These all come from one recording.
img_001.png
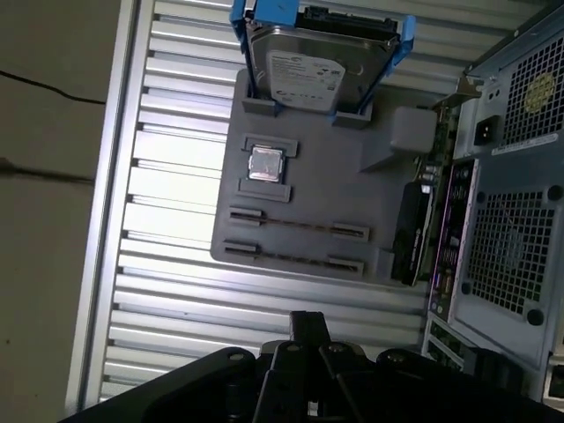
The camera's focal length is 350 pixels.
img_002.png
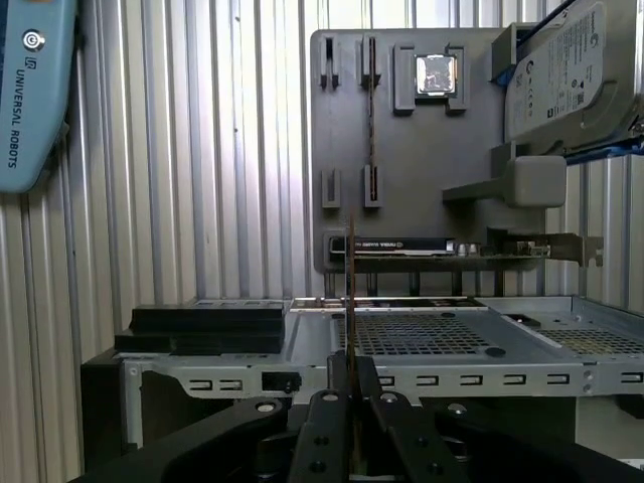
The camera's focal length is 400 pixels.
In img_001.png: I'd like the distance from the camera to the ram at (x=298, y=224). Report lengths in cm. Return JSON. {"answer_cm": 36.7}
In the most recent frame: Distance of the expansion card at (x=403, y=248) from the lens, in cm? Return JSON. {"answer_cm": 28.6}
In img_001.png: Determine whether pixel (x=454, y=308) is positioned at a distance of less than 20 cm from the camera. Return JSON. {"answer": false}
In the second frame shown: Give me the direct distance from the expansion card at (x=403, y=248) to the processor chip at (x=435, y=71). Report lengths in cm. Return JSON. {"answer_cm": 16.3}
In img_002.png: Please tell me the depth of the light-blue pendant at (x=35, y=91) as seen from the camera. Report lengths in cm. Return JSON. {"answer_cm": 31.9}
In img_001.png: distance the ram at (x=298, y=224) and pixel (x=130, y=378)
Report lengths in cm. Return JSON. {"answer_cm": 25.0}
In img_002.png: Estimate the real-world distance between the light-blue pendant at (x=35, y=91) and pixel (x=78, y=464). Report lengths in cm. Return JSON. {"answer_cm": 33.6}
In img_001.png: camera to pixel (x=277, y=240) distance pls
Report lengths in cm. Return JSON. {"answer_cm": 36.9}
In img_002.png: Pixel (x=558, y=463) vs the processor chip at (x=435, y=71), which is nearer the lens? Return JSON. {"answer": "pixel (x=558, y=463)"}
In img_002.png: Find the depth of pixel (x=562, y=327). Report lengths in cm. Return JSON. {"answer_cm": 30.9}
